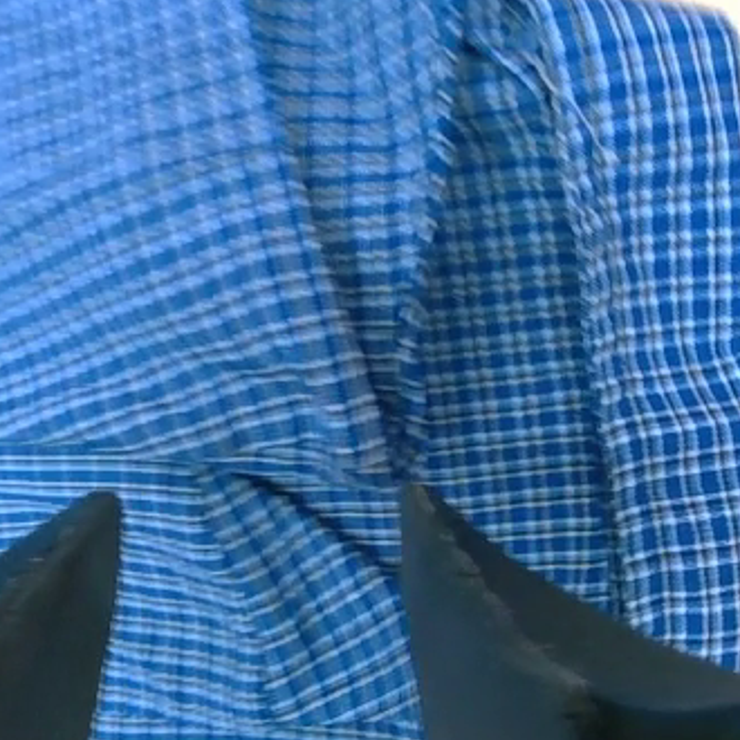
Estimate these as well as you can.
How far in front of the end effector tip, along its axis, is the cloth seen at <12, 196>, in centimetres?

Approx. 9.2 centimetres.

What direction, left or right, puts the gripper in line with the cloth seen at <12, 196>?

Left.

